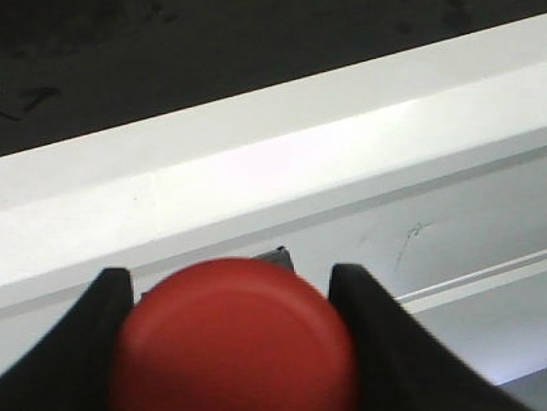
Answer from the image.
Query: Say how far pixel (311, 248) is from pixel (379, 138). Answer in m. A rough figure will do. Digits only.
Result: 0.08
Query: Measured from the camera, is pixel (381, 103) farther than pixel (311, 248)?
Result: no
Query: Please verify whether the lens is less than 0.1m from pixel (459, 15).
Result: no
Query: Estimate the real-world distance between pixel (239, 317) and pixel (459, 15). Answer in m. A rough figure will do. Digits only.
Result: 0.31
